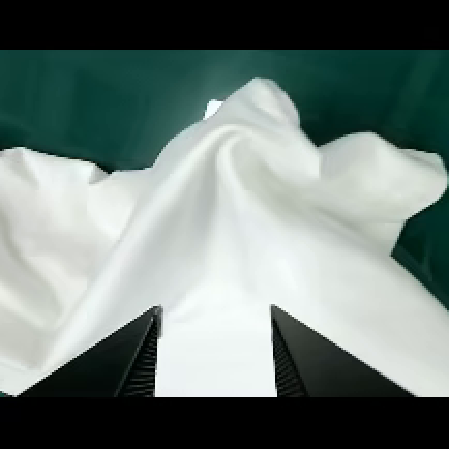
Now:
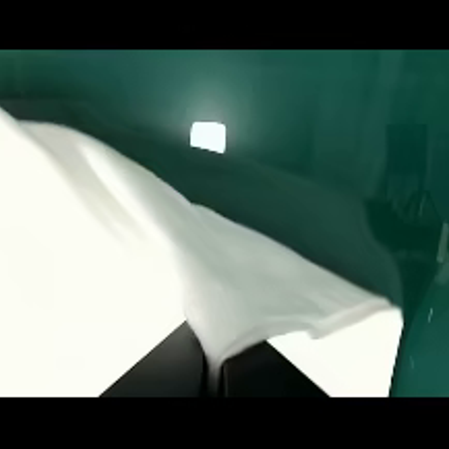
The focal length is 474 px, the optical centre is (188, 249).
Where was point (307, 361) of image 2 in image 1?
[438, 343]
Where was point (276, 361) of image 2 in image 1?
on the gripper
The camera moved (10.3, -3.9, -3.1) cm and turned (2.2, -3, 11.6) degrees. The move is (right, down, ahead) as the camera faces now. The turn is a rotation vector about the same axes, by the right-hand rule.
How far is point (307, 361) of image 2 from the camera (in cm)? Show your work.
Same point in image 1: (438, 343)
Lens distortion: small
Without the rotation = (438, 343) rotated by (-2.2, 3, -11.6) degrees = (489, 308)
Disparity in x = 489 − 307 = 182 px
Pixels from centre = 489 − 188 = 301 px
Depth = (focal length × move right − pixels from centre × move ahead) ÷ disparity = (474 × 10.3 − 301 × (-3.1)) ÷ 182 = (4882.2 − (-933.1)) ÷ 182 = 5815.3 ÷ 182 = 32.0 cm
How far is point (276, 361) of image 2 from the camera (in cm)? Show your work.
Same point in image 1: it moves with the camera, so can't triangulate
Estimated depth ≈ 12.4 cm
